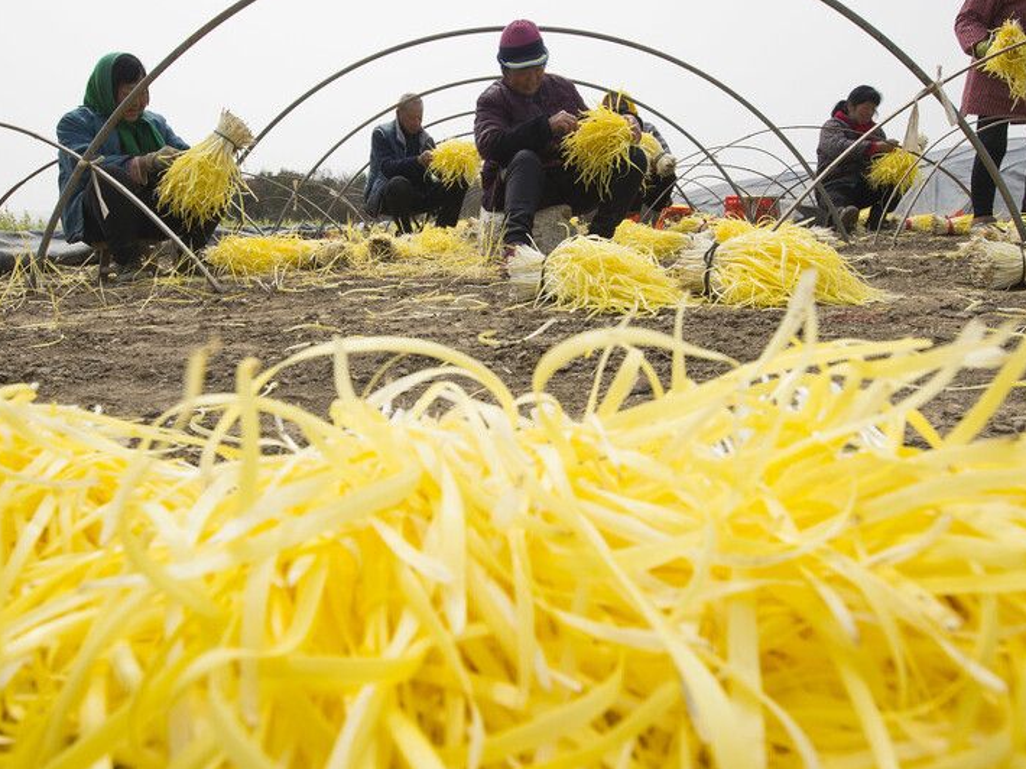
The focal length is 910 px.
Tell me how far into the scene the dark trousers seen at (568, 192) sits, measured from the camera.
A: 6.10 m
B: 2.54 m
C: 3.93 m
D: 1.64 m
Answer: C
